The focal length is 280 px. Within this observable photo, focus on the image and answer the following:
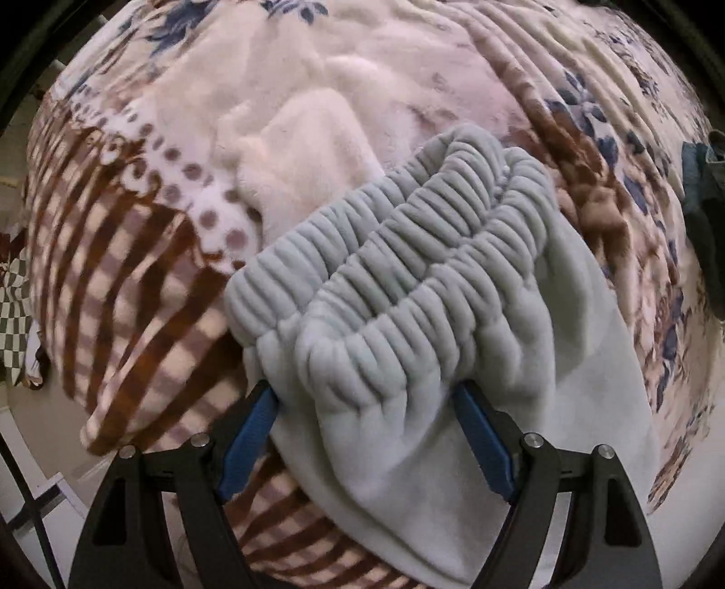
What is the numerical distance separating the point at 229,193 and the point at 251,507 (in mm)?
175

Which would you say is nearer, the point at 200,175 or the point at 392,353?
the point at 392,353

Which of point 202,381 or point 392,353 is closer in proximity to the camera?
point 392,353

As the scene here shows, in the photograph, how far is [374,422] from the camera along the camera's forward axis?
94 millimetres

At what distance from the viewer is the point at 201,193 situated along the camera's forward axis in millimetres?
112

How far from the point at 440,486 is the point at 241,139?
19.6 cm

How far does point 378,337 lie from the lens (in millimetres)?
91

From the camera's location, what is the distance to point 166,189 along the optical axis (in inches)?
4.20

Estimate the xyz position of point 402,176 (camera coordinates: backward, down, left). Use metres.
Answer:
(-0.108, -0.057, -0.017)

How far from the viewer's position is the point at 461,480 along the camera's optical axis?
0.108m

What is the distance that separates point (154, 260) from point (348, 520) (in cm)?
16.9

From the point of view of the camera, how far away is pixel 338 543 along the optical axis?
12.8 cm

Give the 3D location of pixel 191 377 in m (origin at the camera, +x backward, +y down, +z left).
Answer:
(-0.114, 0.034, 0.085)

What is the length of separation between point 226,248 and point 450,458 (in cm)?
14.2

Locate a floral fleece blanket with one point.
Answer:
(316, 68)

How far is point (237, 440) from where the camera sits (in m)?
0.072

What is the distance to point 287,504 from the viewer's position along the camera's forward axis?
0.125 metres
